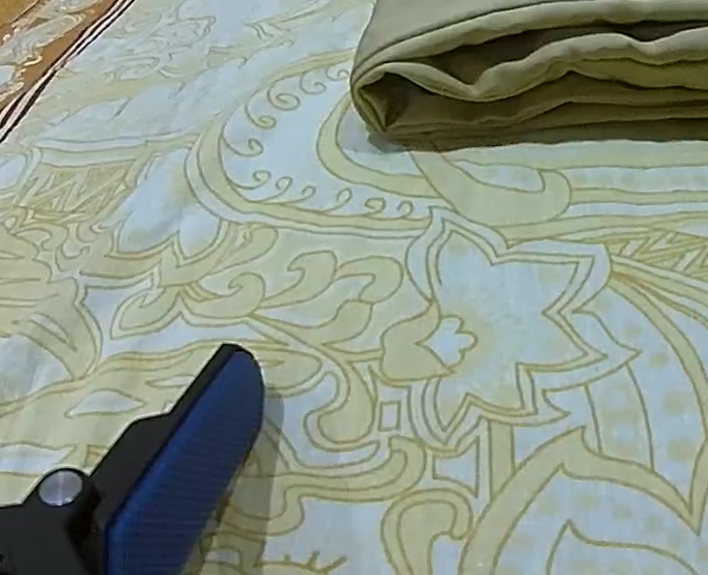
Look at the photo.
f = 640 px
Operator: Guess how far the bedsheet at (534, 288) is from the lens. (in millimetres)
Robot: ~134 millimetres
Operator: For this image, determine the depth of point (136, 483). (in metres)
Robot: ~0.084 metres
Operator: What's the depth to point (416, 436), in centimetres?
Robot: ~11.8 centimetres
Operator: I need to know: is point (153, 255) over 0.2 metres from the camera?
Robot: Nope
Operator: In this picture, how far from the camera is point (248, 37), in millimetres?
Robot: ~246 millimetres
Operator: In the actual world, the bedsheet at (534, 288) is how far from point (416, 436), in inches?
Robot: ~1.7 inches
